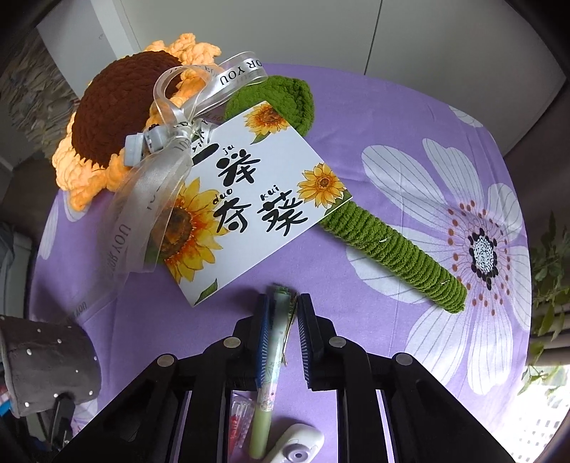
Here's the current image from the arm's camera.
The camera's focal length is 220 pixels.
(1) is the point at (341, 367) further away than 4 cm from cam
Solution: yes
